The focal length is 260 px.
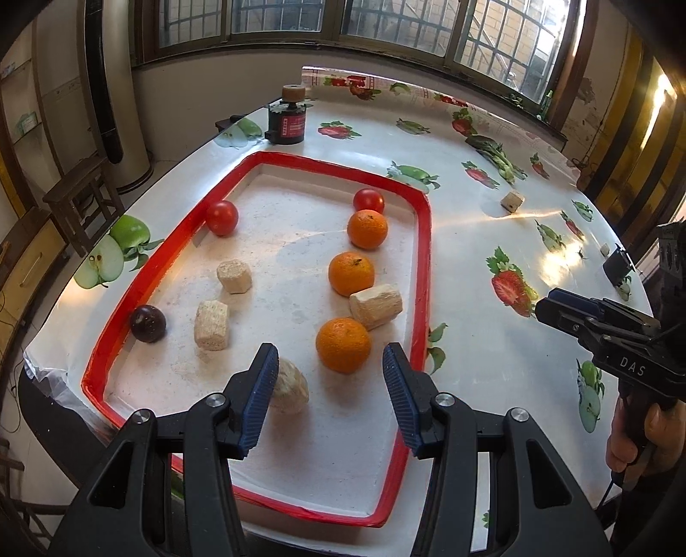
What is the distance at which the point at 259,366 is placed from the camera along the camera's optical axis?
0.321 ft

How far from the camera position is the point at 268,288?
204 mm

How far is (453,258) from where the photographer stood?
25.6 centimetres

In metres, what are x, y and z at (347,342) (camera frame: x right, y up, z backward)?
(0.011, -0.037, -0.154)

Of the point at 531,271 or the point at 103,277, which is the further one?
the point at 531,271

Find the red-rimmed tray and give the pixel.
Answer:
[422,274]

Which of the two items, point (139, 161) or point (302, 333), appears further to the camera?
point (139, 161)

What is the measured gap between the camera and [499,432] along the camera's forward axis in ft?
0.203

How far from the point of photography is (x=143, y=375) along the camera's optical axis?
0.146 metres

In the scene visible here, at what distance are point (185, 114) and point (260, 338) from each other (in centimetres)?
187.3

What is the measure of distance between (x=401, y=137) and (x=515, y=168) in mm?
318

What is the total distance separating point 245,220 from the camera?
24.7cm

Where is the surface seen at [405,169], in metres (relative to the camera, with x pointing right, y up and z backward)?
(0.112, 0.165, -0.356)

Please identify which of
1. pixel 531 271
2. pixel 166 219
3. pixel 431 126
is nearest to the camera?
pixel 166 219

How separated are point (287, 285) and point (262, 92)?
1.492m

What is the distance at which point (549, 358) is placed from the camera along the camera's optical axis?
0.633ft

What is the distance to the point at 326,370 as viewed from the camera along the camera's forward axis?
17.1cm

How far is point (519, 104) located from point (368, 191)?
4.658 ft
